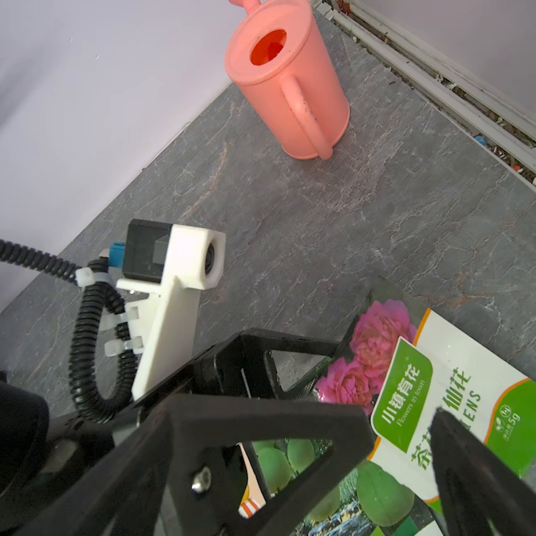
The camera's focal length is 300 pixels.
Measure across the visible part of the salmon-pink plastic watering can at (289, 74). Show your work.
Physical span ≈ 9.0 cm
Edge pixels: (243, 93), (330, 59)
Span in the image = √((330 − 243)² + (93 − 59)²) = 93 px
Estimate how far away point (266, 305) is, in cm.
32.9
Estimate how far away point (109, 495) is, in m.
0.07
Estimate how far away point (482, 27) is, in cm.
28.0
